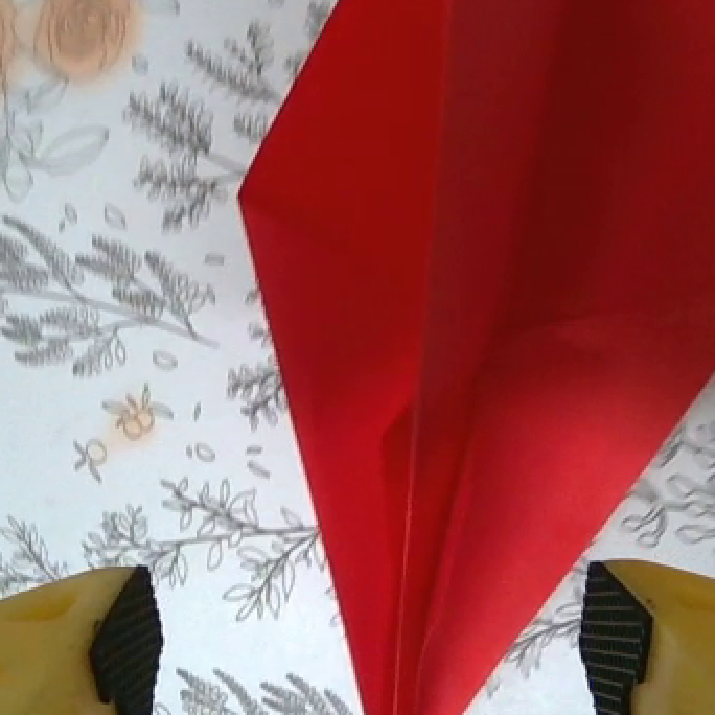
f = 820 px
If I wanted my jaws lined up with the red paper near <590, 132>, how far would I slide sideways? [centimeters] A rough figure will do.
Right 4 cm
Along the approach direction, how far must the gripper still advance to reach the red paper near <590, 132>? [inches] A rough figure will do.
3 in
